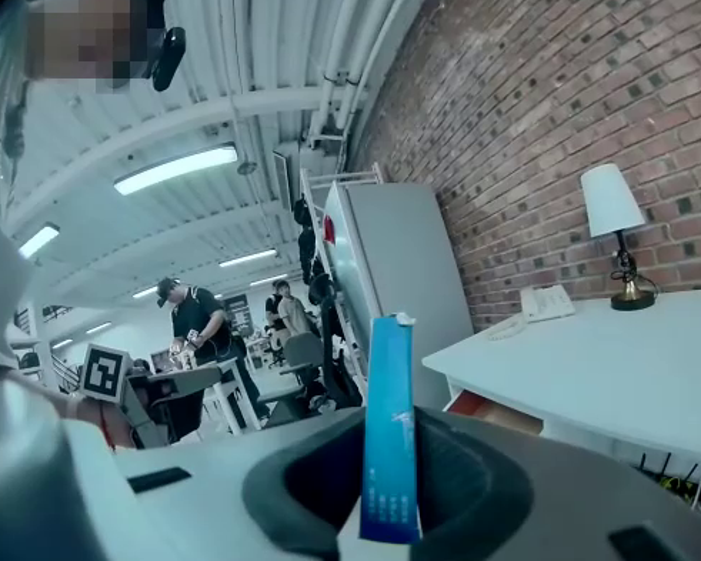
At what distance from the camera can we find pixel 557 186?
0.509m

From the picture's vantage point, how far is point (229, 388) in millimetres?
1689

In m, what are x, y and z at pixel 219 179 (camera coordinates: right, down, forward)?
(-1.628, -1.245, 2.429)

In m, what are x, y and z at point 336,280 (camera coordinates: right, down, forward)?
(-0.094, -0.001, 1.413)

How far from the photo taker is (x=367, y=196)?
99.1cm

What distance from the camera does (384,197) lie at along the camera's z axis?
1.010m

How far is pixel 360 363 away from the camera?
1.349 metres

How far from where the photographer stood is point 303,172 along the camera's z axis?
4.984 feet

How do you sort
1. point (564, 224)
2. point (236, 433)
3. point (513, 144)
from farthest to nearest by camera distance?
point (236, 433)
point (513, 144)
point (564, 224)

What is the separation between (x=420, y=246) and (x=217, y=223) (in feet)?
10.547

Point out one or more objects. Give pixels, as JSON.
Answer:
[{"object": "small blue-and-white packet", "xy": [391, 427]}]

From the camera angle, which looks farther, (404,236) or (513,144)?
(404,236)

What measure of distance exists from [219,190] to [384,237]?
270.1 cm

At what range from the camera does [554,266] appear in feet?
1.902

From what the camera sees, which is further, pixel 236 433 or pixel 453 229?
pixel 236 433

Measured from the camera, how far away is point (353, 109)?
154.2 centimetres

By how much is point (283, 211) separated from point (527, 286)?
3390mm
